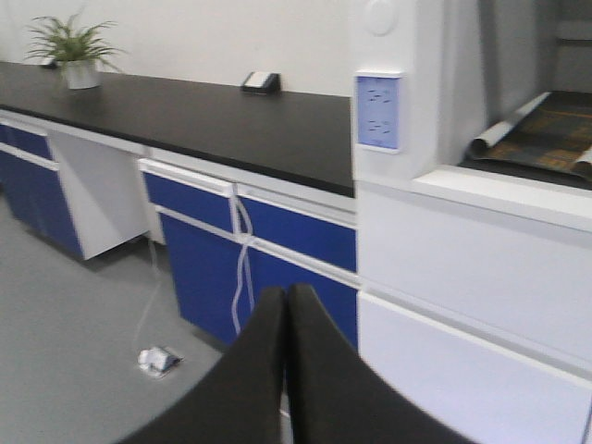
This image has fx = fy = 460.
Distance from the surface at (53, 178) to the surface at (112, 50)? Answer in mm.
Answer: roughly 762 mm
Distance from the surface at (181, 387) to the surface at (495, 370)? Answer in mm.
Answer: roughly 1014 mm
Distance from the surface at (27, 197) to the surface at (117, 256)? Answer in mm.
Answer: roughly 509 mm
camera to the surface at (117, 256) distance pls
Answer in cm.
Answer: roughly 216.0 cm
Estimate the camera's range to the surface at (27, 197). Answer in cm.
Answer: roughly 216.9 cm
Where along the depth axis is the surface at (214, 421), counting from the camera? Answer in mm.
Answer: roughly 62 mm
